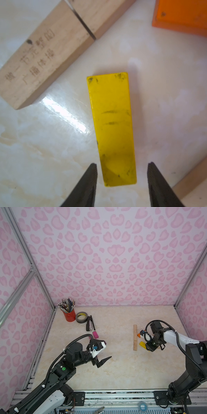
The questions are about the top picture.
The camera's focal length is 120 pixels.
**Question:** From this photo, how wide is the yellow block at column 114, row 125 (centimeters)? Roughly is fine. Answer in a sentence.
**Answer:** The real width of the yellow block at column 114, row 125 is roughly 3 centimeters.

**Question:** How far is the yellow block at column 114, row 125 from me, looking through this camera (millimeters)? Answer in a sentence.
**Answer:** The camera sees the yellow block at column 114, row 125 at a depth of 86 millimeters.

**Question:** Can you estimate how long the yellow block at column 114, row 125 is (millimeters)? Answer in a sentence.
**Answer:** Lengthwise, the yellow block at column 114, row 125 comes in at around 84 millimeters.

